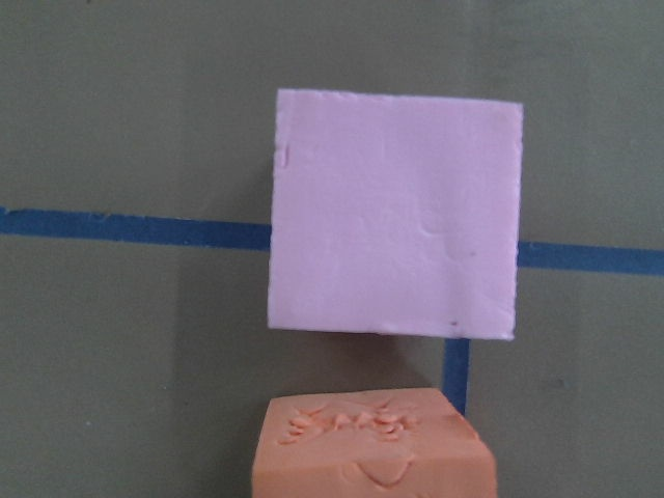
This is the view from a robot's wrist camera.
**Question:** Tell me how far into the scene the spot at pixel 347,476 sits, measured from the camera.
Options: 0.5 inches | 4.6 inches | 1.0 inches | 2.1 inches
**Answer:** 4.6 inches

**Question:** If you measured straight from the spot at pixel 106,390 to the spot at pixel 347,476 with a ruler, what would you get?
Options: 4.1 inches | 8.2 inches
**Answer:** 4.1 inches

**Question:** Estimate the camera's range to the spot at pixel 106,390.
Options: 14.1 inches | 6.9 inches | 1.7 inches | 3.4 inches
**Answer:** 6.9 inches

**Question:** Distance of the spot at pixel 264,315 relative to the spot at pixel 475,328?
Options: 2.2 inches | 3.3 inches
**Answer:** 3.3 inches

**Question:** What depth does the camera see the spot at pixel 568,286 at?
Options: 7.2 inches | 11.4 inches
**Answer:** 7.2 inches

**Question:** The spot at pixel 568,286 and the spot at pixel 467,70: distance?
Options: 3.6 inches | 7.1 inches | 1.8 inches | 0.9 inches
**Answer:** 3.6 inches

